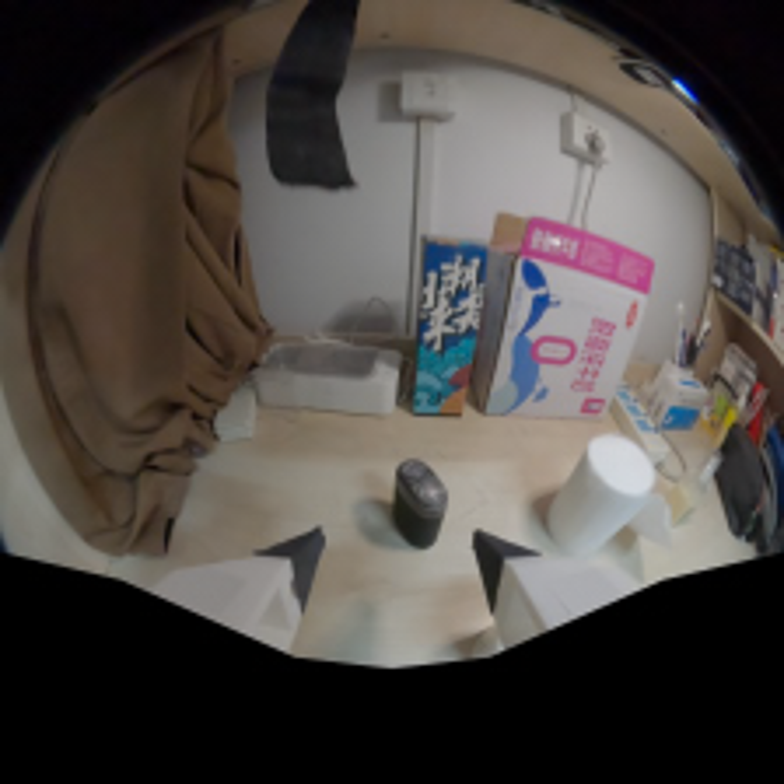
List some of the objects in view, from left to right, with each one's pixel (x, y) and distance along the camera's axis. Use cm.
- white rectangular box: [288, 376]; 39.2 cm
- blue box: [449, 320]; 34.0 cm
- pink and white box: [565, 341]; 35.2 cm
- white cylindrical container: [614, 477]; 19.7 cm

